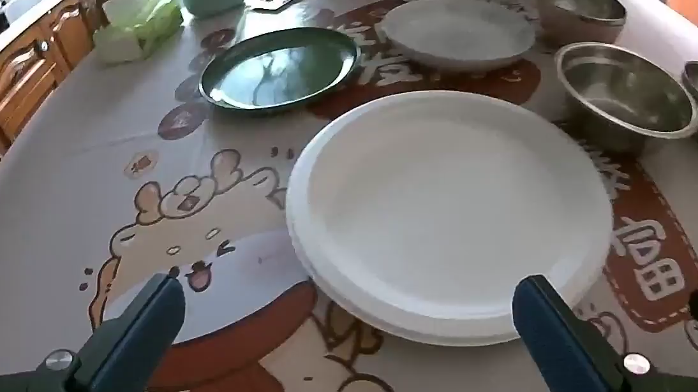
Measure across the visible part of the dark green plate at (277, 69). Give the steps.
True size ≈ 17.5 cm
Edge pixels: (202, 93), (357, 47)
Size in the image = sqrt((357 - 202)^2 + (93 - 47)^2) = 162 px
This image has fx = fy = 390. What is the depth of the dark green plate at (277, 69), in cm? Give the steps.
Depth = focal length * true size / size in the image = 390 * 17.5 / 162 = 42.1 cm
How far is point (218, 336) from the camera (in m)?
0.214
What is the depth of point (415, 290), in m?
0.221
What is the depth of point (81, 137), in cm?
39.4
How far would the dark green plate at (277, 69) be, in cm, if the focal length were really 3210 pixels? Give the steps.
Depth = focal length * true size / size in the image = 3210 * 17.5 / 162 = 346.8 cm
